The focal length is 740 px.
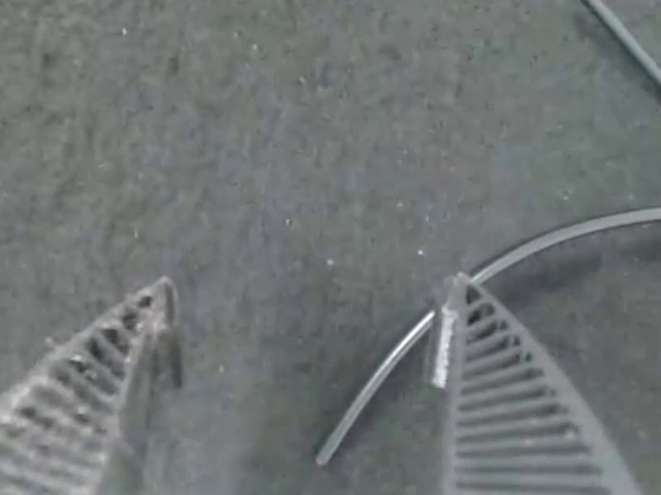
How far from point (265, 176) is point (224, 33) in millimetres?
37

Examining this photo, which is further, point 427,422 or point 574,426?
point 427,422

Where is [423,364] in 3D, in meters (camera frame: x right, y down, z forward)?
(0.020, 0.025, 0.163)

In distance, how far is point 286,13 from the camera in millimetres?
177

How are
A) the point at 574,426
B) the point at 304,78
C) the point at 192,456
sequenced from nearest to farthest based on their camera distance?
1. the point at 574,426
2. the point at 192,456
3. the point at 304,78

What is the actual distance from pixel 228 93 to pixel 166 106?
15mm

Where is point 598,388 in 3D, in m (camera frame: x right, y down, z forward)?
(0.057, 0.030, 0.168)

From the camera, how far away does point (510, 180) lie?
0.18 meters

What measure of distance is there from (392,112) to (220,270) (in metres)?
0.06

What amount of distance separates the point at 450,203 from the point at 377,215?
0.02 metres

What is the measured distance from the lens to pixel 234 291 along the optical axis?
161 mm

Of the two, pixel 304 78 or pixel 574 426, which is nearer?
pixel 574 426

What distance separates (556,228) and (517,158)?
0.02 metres

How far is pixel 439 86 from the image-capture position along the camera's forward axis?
0.585 ft

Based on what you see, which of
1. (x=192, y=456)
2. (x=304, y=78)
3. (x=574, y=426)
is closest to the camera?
(x=574, y=426)

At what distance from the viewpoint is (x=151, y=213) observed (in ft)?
0.53

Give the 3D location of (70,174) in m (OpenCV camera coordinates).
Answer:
(-0.059, -0.016, 0.162)

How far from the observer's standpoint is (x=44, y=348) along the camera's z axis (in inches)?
6.03

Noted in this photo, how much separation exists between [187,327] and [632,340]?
0.10 metres

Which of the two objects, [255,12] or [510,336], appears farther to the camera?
[255,12]

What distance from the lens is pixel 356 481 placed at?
15.7cm

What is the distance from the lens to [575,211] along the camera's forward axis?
0.18 meters

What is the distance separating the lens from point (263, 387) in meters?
0.16
